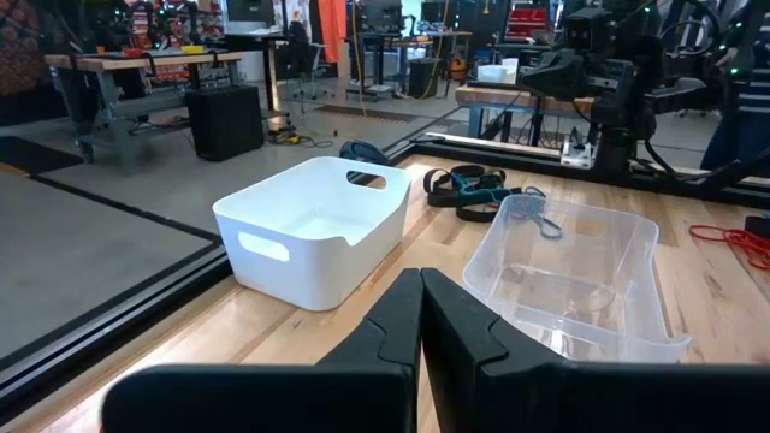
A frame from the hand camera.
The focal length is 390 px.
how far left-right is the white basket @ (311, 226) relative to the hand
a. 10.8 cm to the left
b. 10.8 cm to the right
a.
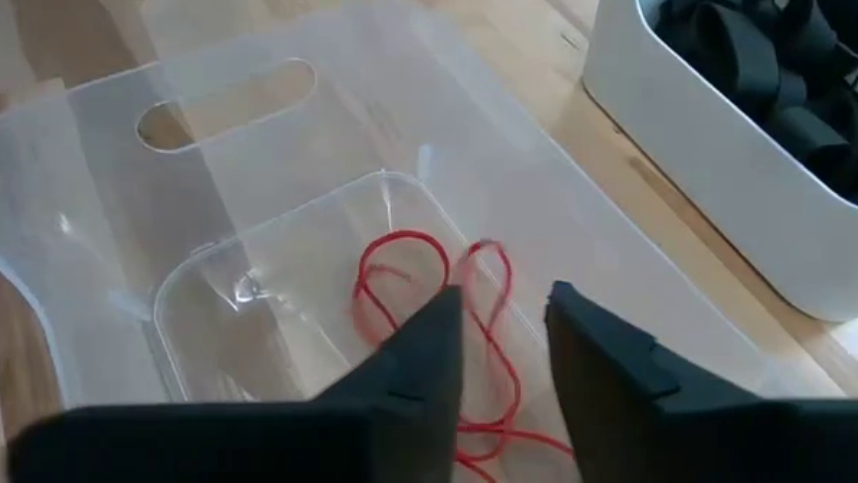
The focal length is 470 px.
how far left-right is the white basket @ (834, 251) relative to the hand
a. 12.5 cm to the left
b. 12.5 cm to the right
b.
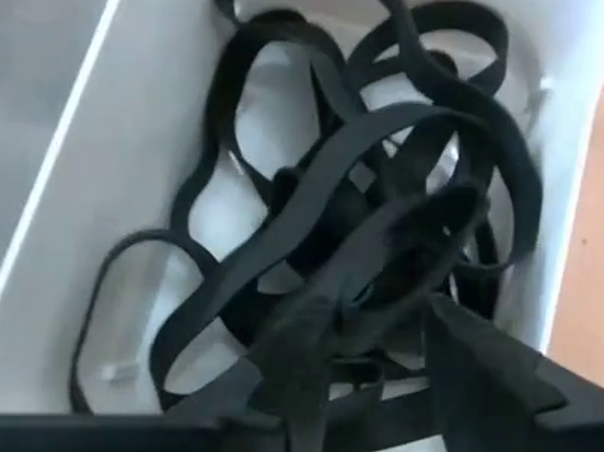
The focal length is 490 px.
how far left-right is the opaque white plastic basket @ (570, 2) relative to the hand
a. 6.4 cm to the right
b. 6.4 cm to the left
a.
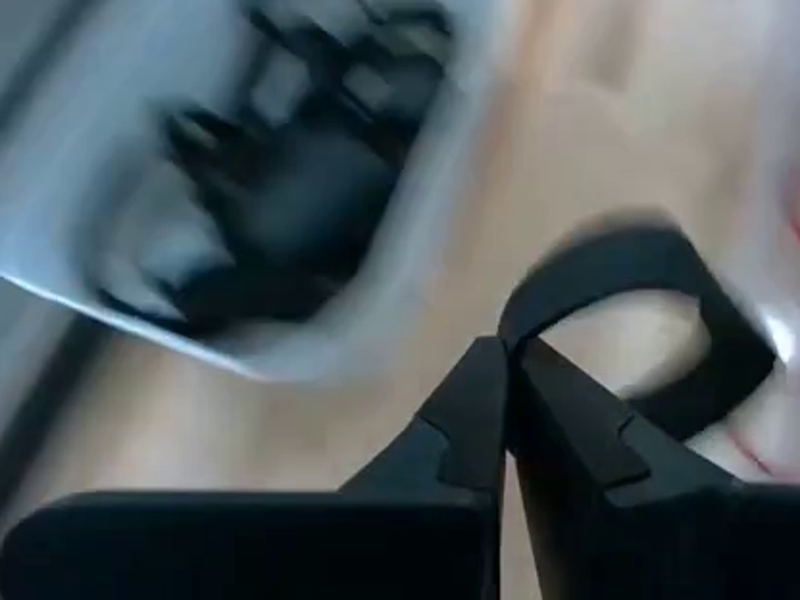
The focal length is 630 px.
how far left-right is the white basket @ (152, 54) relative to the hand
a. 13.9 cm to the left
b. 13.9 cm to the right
a.
